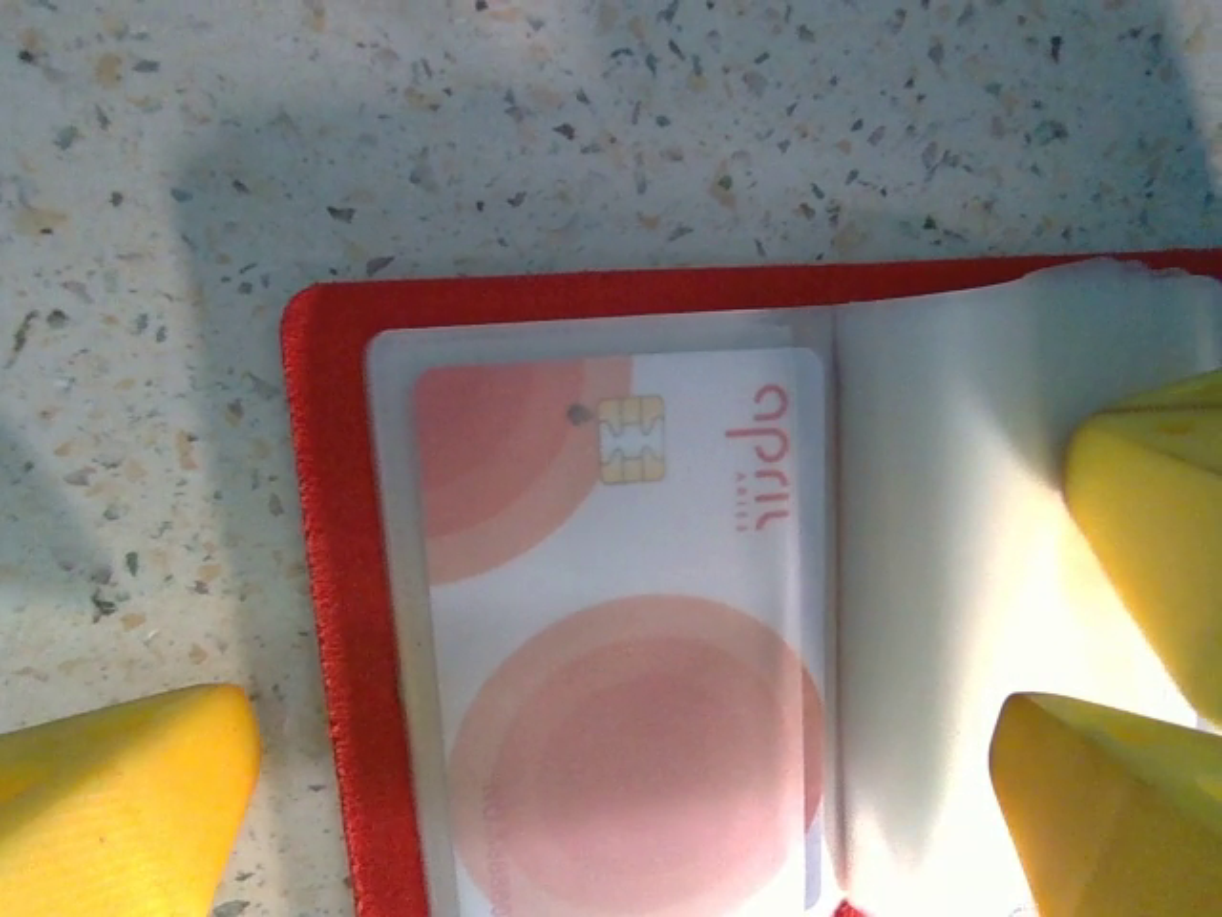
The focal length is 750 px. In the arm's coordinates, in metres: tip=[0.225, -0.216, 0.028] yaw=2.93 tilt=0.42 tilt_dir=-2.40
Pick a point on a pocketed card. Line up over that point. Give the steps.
Pocketed card: pixel (621, 631)
Where the gripper would land: (605, 701)
Error right in the image: about 0.002 m
Error up in the image: about 0.010 m
Image right, in the arm's axes = (cos(yaw), sin(yaw)) = (cos(2.93), sin(2.93)) = (-0.978, 0.210)
Image up, in the arm's axes = (-sin(yaw), cos(yaw)) = (-0.210, -0.978)
Move = error right * image right + error up * image up = 0.002 * (-0.978, 0.210) + 0.010 * (-0.210, -0.978) = (-0.004, -0.009) m
Goal = tip + move = (0.225, -0.216) + (-0.004, -0.009) = (0.221, -0.225) m
Distance to move = sqrt((-0.004)^2 + (-0.009)^2) = 0.010 m
Lined up before moving (within 0.02 m)? 0.010 < 0.02, so yes
